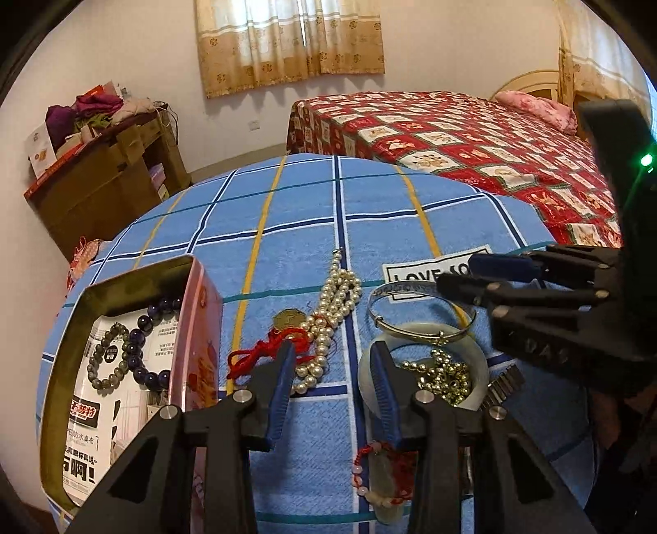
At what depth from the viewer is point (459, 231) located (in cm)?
20.1

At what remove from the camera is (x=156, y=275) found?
0.17 meters

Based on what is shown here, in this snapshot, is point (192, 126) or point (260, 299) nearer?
point (260, 299)

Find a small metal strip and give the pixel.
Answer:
(505, 382)

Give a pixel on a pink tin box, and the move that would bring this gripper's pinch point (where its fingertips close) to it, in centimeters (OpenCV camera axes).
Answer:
(193, 348), offset (-7.8, 0.3, -0.6)

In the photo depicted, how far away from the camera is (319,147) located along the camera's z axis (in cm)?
85.9

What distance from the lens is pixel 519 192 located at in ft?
0.89

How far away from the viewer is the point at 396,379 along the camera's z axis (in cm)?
8.6

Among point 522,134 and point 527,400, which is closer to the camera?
point 527,400

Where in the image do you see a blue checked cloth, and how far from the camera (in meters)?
[287,214], 0.251 meters

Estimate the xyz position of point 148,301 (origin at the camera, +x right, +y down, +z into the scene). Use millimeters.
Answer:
(-163, 16, 181)

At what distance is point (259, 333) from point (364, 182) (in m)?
0.20

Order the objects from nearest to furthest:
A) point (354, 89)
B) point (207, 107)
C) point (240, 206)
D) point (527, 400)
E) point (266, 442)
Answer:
1. point (266, 442)
2. point (527, 400)
3. point (240, 206)
4. point (207, 107)
5. point (354, 89)

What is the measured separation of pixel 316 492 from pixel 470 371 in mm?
107

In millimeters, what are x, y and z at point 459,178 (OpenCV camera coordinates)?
(186, -152, 313)

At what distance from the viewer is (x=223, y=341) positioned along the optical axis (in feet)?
0.55

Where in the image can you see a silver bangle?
(415, 312)

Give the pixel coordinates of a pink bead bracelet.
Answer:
(380, 476)

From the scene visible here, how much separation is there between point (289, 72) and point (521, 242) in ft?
6.83

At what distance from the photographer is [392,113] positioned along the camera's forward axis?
23.51 inches

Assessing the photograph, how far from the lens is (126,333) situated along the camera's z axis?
162mm

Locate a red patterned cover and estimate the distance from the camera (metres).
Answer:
(472,144), 0.398 metres

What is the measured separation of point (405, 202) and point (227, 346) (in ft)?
0.68
